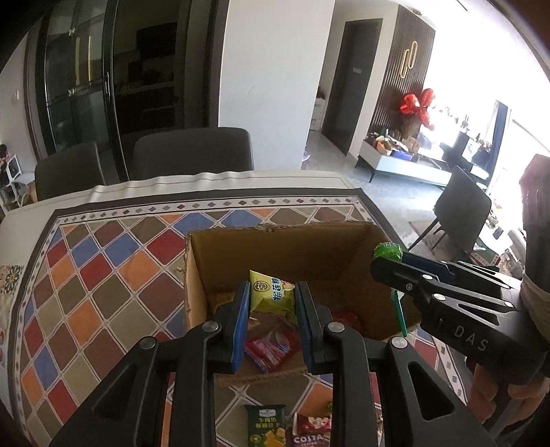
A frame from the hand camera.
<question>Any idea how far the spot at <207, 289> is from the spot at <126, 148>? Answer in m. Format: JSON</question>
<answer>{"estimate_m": 2.77}</answer>
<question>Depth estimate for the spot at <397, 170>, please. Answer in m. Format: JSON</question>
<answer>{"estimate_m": 2.12}</answer>
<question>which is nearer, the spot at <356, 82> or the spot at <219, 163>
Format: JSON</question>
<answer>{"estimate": "spot at <219, 163>"}</answer>
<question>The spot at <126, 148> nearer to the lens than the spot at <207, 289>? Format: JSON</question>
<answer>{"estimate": false}</answer>
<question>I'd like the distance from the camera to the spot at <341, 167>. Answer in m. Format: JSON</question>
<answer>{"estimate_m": 2.39}</answer>
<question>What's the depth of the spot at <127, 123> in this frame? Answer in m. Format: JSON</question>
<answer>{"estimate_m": 2.31}</answer>
